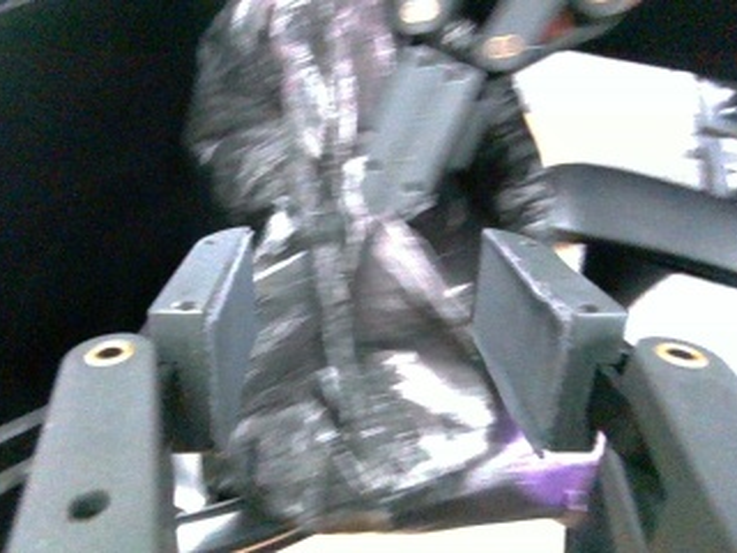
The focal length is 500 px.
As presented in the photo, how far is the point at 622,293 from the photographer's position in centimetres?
54.6

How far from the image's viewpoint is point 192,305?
0.080 meters

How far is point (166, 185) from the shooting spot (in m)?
0.307

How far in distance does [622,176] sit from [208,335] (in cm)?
51.7

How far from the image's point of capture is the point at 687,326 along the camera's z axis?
125.4 centimetres

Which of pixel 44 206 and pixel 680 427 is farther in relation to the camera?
pixel 44 206

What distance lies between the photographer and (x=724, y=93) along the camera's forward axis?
159.9 cm

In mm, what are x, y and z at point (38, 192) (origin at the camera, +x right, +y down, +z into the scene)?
(-169, -43, 243)

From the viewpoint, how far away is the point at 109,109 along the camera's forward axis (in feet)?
0.838

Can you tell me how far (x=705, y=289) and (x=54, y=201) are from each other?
1.465m

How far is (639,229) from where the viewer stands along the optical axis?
0.475 m

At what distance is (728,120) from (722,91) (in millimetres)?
122

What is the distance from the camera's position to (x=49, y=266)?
26.1 cm

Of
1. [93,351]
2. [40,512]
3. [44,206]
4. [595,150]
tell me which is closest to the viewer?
[40,512]

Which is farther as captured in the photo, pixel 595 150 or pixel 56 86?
pixel 595 150

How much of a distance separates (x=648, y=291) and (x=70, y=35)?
0.557 metres

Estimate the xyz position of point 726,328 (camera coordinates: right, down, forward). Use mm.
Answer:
(865, 126, 1267)
